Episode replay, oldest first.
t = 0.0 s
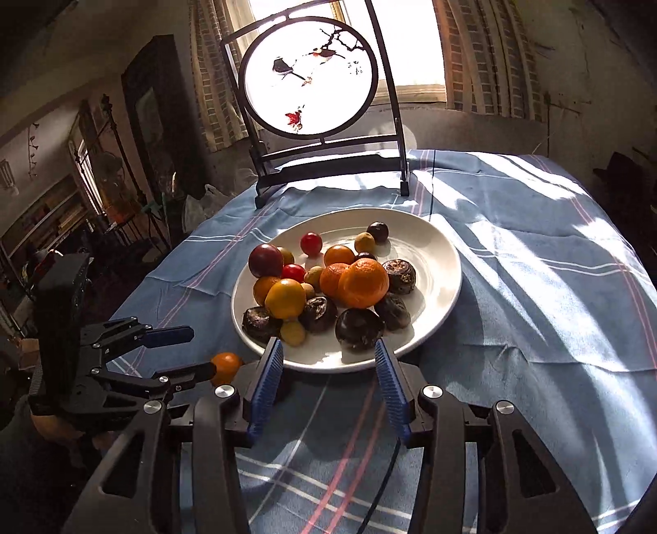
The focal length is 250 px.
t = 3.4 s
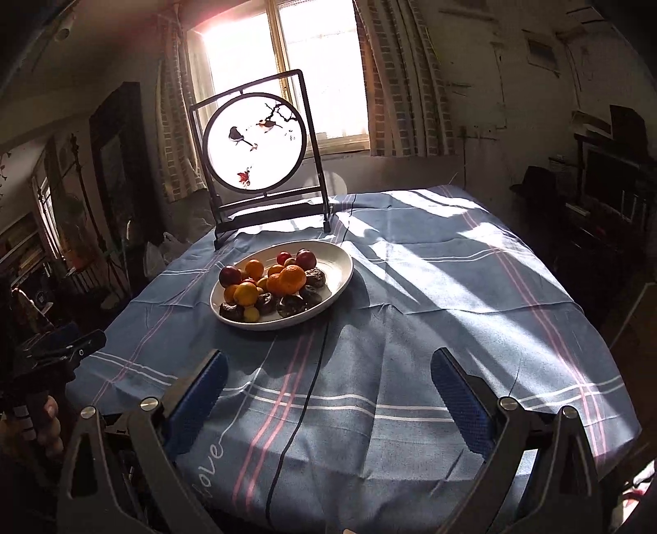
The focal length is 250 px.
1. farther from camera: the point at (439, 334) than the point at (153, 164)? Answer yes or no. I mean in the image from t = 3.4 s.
No.
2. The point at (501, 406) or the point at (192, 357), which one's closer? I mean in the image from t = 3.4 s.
Going with the point at (501, 406).
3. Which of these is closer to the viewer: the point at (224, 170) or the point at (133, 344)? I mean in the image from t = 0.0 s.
the point at (133, 344)
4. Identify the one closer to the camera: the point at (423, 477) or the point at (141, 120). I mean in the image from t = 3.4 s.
Looks like the point at (423, 477).
